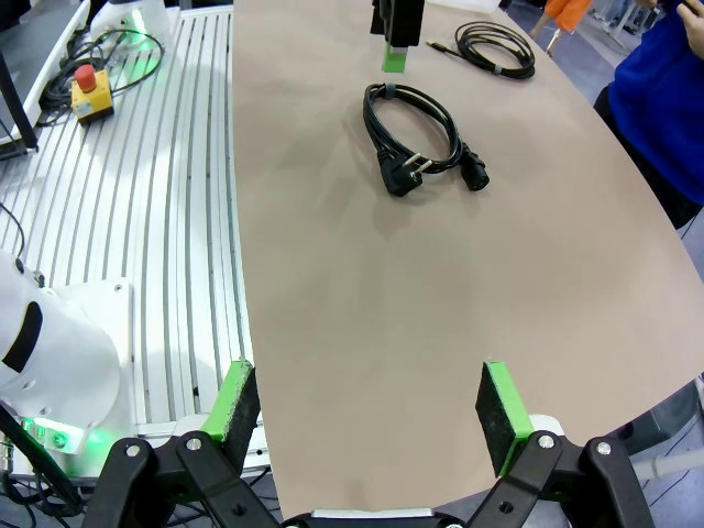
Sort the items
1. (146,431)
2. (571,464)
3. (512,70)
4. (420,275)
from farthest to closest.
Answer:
(512,70)
(146,431)
(420,275)
(571,464)

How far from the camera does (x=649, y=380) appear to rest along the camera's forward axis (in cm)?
33.1

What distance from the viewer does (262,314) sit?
313 millimetres

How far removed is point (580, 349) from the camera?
337 millimetres

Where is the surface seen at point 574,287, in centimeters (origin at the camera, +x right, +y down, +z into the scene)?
(23.1, 1.3, 37.1)

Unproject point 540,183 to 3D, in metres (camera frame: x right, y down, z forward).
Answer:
(0.228, -0.111, 0.439)

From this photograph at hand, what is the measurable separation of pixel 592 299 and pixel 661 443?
1.183 m

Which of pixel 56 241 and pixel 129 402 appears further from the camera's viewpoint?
pixel 56 241

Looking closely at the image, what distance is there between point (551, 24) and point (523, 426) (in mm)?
4173

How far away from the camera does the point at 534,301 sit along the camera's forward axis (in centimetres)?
35.5

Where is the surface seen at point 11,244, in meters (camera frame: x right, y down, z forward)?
(-0.535, -0.047, 0.455)

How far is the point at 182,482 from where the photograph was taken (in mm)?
89

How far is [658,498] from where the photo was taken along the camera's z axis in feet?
3.368

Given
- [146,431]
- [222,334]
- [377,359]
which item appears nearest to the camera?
[377,359]

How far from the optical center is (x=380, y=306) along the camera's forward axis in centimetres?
33.1

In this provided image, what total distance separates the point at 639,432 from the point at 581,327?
851 mm

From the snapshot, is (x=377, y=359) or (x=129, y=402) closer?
(x=377, y=359)

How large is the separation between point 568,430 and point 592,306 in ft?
0.453

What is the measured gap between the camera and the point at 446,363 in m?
0.314

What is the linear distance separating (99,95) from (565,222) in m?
0.761

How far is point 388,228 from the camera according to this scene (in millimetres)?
371

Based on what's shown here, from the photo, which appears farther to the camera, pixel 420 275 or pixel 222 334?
pixel 222 334

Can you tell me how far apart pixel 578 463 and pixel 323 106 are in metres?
0.450
